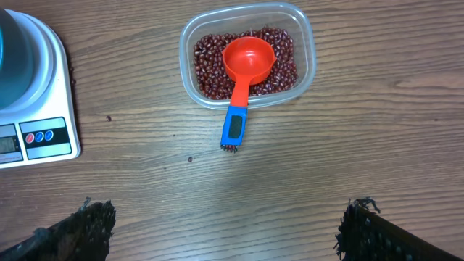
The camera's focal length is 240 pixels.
Q1. Figure out if the end effector must move up or down in its own image frame to point at the scoop at [249, 57]. Answer in a sentence.
A1. Move the hand up.

Q2. Figure out if the end effector must move up or down in its own image frame to point at the bowl at [235, 19]. Answer in a sentence.
A2. Move the hand up.

Q3. In order to align with the scoop at [249, 57], should the arm translate left or right? Answer in a sentence.
A3. I'm going with right.

Q4. I need the approach-axis distance from the fingertips to the scale at [39, 141]. I need it in centimeters. No need to be exact. Tell me briefly.
A4. Around 23 cm to go.

Q5. Forward gap along the gripper's pointing direction between gripper tips and the bowl at [235, 19]? I need it in centimeters. No need to be exact. Tell me briefly.
A5. 25 cm or so.

Q6. Depth estimate for the scoop at [249, 57], please. I need it in centimeters. No need to be exact. Answer in a sentence.
A6. It's 31 cm away.

